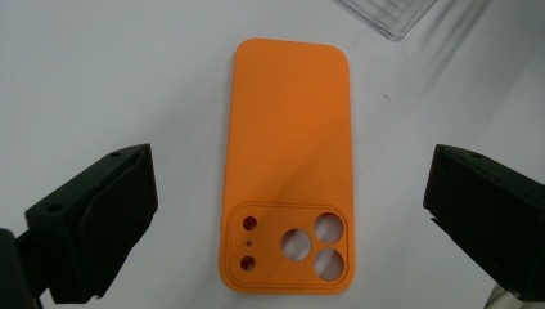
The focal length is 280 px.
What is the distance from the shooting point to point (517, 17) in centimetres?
22.3

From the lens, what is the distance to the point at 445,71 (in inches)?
8.07

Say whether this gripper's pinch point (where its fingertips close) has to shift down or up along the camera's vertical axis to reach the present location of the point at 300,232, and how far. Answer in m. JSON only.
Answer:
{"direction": "down", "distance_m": 0.042}

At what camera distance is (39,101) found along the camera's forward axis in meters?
0.171

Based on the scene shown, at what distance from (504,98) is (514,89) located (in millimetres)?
12

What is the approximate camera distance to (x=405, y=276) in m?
0.168

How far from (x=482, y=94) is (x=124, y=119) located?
25.0cm

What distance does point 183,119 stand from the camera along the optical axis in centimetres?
17.7

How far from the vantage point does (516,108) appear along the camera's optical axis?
0.669 feet

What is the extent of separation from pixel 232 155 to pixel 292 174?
0.121 feet

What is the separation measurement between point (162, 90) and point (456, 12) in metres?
0.231

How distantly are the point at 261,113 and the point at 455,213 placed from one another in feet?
0.384

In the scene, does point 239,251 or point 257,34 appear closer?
point 239,251

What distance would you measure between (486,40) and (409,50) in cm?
6.7

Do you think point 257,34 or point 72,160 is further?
point 257,34

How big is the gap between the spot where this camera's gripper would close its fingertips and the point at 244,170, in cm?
5.6

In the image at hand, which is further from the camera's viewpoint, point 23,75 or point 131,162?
point 23,75

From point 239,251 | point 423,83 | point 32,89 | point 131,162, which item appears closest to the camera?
point 131,162

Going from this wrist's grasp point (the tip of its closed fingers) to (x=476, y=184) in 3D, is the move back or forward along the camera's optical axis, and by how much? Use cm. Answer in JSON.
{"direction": "back", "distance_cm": 4.2}

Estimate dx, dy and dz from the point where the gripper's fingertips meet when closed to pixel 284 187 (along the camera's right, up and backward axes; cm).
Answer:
(-0.3, -1.7, -4.9)

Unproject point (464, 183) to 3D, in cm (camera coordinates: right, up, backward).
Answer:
(5.1, -0.8, -7.4)

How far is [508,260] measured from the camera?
63 mm

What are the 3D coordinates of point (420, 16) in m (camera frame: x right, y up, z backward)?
(0.111, 0.104, -0.208)

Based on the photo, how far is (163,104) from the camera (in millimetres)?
178

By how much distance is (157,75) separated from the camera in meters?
0.182

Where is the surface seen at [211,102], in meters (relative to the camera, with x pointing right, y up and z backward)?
(-0.040, 0.034, -0.182)

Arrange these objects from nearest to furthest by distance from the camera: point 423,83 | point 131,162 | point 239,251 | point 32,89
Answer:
1. point 131,162
2. point 239,251
3. point 32,89
4. point 423,83
